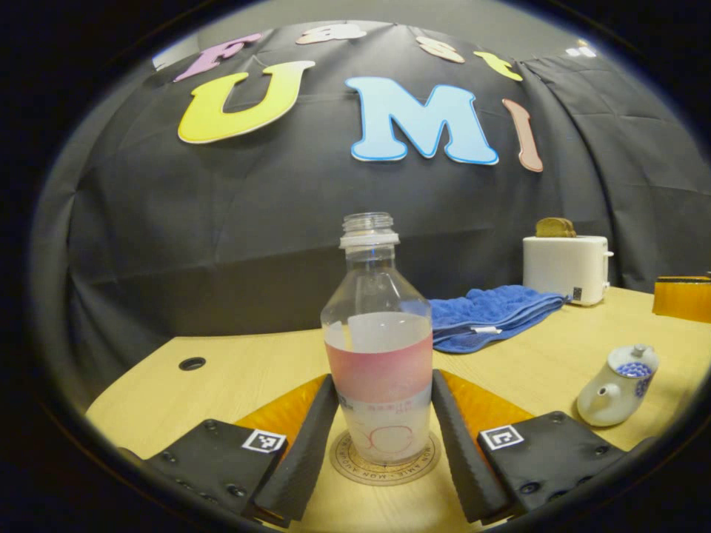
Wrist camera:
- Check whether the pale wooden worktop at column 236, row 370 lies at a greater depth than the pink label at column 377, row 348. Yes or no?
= Yes.
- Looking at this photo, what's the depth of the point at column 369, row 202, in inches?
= 17.7
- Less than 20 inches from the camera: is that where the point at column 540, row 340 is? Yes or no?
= Yes.
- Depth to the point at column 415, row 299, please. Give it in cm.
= 10.9
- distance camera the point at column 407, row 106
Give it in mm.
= 435
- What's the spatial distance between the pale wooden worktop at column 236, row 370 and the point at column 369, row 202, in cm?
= 42.1
